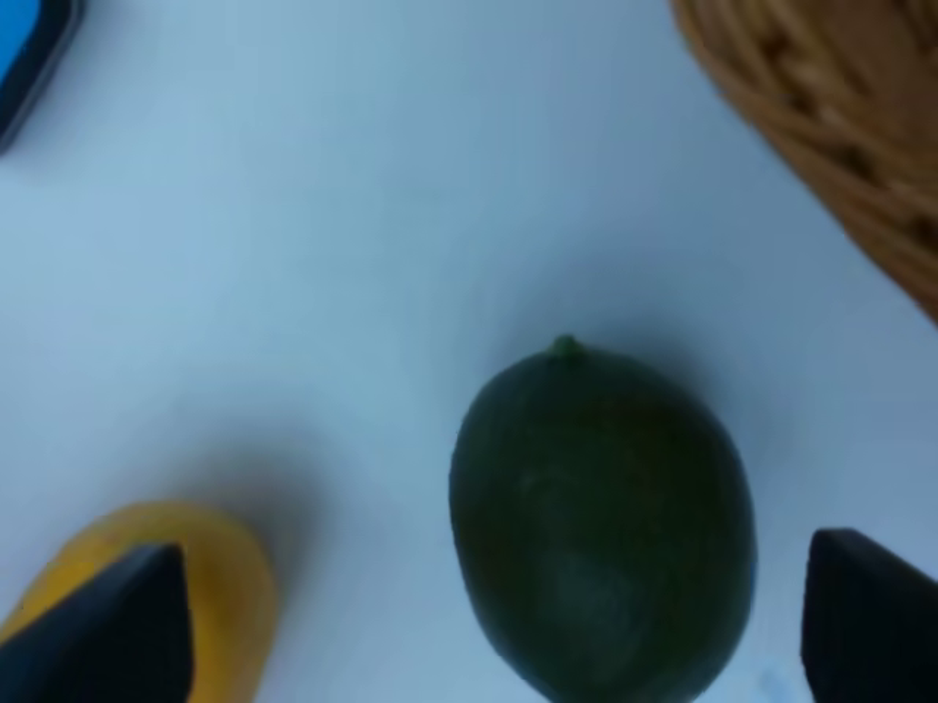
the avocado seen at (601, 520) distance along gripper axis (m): 0.03
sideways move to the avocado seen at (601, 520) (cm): right by 2
